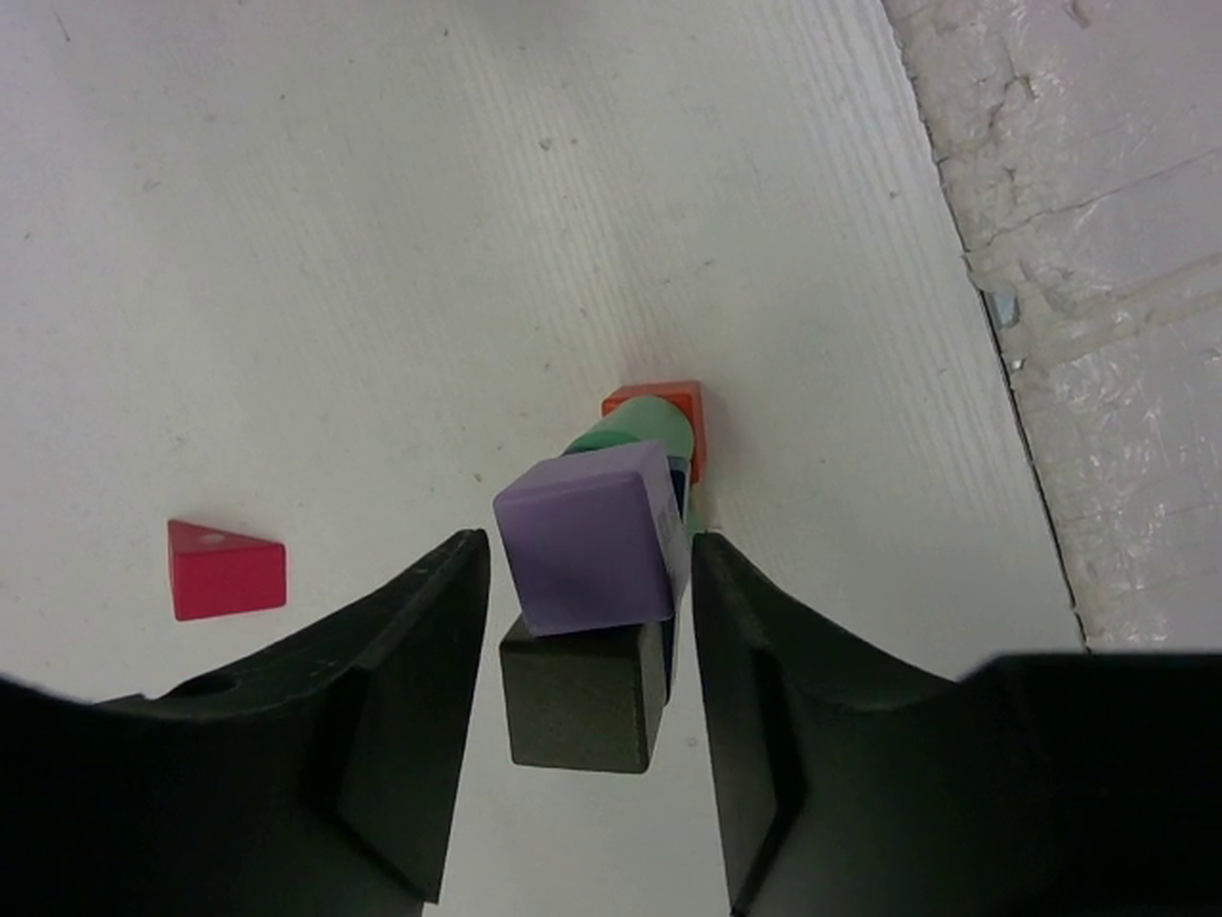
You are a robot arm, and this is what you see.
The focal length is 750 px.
Q: If y coordinates were measured upward from the bottom edge of the photo, which of the purple block at (592, 530) or the dark block at (583, 692) would have the smaller y?
Options: the dark block | the purple block
A: the dark block
Q: To keep a tool well away from the dark block at (583, 692), on which side of the red block at (222, 572) should it wait, left or right in the image?
Options: left | right
A: left
Q: In a re-render with exponential distance fog, which would show weaker contrast, the red block at (222, 572) or the purple block at (592, 530)?
Options: the red block | the purple block
A: the red block
Q: Would shifting the red block at (222, 572) a little to the left in the picture bring it closer to the purple block at (592, 530) there?
Options: no | yes
A: no
